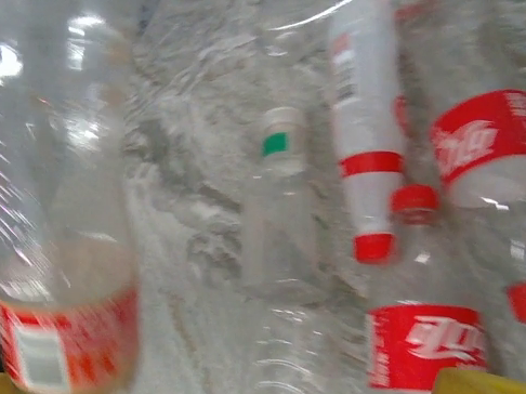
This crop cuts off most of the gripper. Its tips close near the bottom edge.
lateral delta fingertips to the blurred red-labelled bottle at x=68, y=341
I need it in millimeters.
61 left
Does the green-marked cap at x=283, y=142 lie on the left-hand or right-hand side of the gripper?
right
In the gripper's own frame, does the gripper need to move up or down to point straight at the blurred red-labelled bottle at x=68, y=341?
down
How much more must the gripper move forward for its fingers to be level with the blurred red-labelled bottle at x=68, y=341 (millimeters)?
64
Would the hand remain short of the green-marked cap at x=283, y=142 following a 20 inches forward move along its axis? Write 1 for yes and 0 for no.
0
